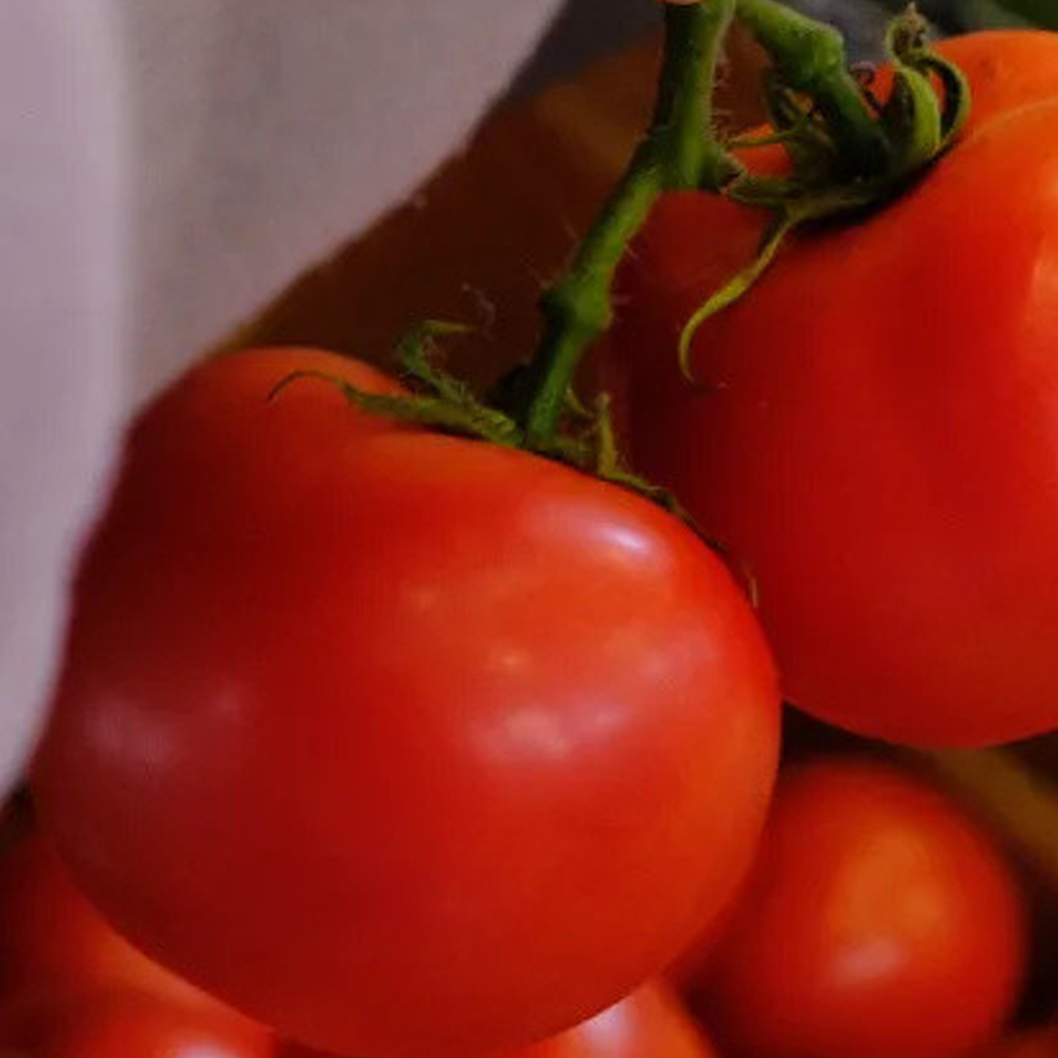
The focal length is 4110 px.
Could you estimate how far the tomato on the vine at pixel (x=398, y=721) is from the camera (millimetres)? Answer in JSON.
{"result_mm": 404}
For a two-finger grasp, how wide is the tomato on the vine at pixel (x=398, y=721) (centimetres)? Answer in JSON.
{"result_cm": 7.2}
